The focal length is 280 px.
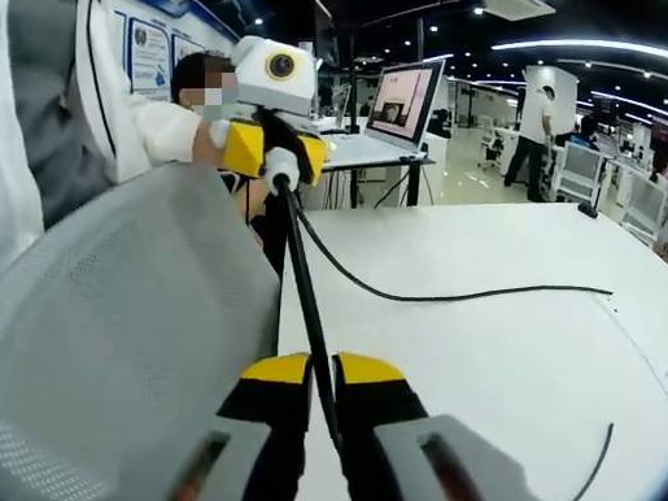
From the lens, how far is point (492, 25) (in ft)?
9.167

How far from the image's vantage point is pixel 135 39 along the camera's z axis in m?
1.167

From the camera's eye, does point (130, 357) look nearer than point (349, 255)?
Yes

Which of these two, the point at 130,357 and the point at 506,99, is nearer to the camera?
the point at 130,357

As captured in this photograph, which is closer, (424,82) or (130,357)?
(130,357)

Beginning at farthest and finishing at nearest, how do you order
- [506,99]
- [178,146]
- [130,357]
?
[506,99] > [178,146] > [130,357]

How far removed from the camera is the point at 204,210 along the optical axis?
0.324m

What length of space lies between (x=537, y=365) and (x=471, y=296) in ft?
0.531

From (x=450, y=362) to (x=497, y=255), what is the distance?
0.997 feet

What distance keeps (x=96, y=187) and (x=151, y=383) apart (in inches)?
7.52

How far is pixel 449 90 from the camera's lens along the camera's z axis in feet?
14.780

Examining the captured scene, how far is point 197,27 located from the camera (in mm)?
2046

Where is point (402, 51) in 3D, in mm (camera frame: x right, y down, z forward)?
(1293, -3608, 3896)

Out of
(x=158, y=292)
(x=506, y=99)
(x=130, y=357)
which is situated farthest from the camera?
(x=506, y=99)

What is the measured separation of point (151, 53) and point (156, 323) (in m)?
2.446

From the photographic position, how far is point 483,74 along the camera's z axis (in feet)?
13.595

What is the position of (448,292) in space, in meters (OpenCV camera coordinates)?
(0.182, 0.069, 0.407)

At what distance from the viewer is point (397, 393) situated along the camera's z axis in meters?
0.077

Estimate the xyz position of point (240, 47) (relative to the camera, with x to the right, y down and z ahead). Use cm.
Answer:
(-8.8, -19.0, 19.4)

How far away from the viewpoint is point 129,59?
1.174 m

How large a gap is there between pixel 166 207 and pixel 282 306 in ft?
0.702

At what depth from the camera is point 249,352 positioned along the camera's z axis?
1.017 ft

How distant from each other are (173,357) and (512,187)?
4038 mm
